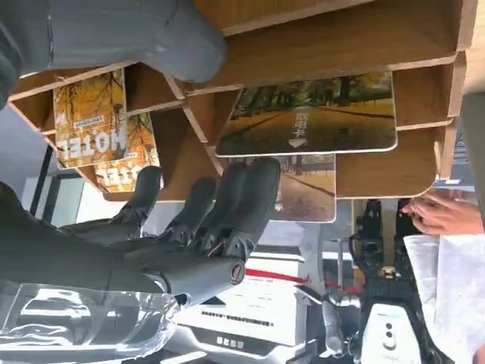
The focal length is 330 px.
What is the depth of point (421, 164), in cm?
14.1
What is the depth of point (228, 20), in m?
0.11
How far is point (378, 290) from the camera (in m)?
1.73
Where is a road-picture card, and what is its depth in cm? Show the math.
Position in the image: (328, 115)
Edge pixels: (229, 120), (394, 110)
Size in the image = sqrt((394 - 229)**2 + (120 - 110)**2) = 165 px
Actual size ~ 5.2 cm
Distance = focal length * actual size / size in the image = 330 * 5.2 / 165 = 10.4 cm
